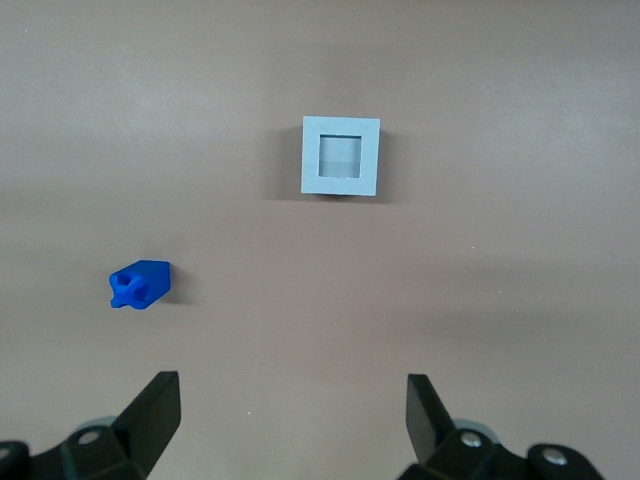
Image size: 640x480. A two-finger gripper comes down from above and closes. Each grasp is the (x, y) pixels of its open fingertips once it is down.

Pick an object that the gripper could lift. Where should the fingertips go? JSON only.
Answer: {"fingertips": [[131, 259], [141, 313]]}

